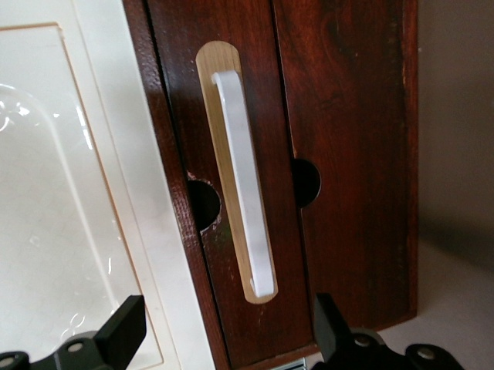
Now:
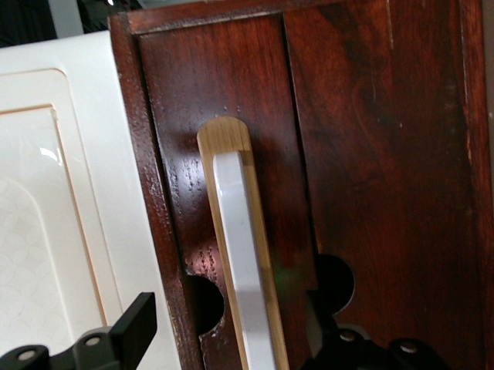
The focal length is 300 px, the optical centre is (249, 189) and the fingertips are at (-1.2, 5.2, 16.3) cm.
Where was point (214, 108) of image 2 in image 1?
[209, 34]
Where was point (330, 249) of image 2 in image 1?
[303, 154]
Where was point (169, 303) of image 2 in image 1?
[175, 204]
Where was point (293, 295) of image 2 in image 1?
[274, 193]
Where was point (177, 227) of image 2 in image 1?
[179, 138]
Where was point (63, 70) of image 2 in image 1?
out of view
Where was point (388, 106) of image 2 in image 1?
[348, 39]
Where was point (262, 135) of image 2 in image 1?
[249, 59]
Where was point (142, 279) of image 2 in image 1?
[150, 185]
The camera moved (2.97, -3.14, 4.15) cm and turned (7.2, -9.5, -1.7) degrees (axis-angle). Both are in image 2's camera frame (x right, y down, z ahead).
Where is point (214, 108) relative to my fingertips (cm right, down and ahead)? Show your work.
In image 1: (209, 34)
Lens distortion: small
Corrected for the turn = (209, 34) rotated by (-7.2, 9.5, 1.7) degrees = (264, 80)
Shift in x = 264 - 214 = 50 px
Pixels from centre = 264 - 249 = 15 px
Depth = (focal length * move right - pixels from centre * move ahead) / shift = (300 * 2.97 - 15 * 4.15) / 50 = (891 - 62.25) / 50 = 828.75 / 50 = 16.6 cm
Right of the camera = (x - centre x) * depth / focal length = (214 - 249) * 16.6 / 300 = -1.9 cm
Down from the camera = (y - centre y) * depth / focal length = (108 - 189) * 16.6 / 300 = -4.5 cm
Offset = (right, down, depth) - fingertips = (-1.9, -4.5, 16.6) - (-1.2, 5.2, 16.3) = (-0.7, -9.7, 0.3) cm
If I closed now, would that point be between the fingertips? no
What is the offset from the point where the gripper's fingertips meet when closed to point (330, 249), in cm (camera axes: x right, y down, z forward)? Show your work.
In image 1: (303, 154)
Lens distortion: small
Corrected for the turn = (303, 154) rotated by (-7.2, 9.5, 1.7) degrees = (356, 194)
Shift in y = 194 - 249 = -55 px
Pixels from centre = 194 - 189 = 5 px
Depth = (focal length * move down - pixels from centre * move ahead) / shift = (300 * (-3.14) - 5 * 4.15) / (-55) = (-942 - 20.75) / (-55) = -962.75 / (-55) = 17.5 cm
Right of the camera = (x - centre x) * depth / focal length = (330 - 249) * 17.5 / 300 = 4.7 cm
Down from the camera = (y - centre y) * depth / focal length = (249 - 189) * 17.5 / 300 = 3.5 cm
Offset = (right, down, depth) - fingertips = (4.7, 3.5, 17.5) - (-1.2, 5.2, 16.3) = (5.9, -1.7, 1.2) cm
If I closed now, would that point be between the fingertips? no
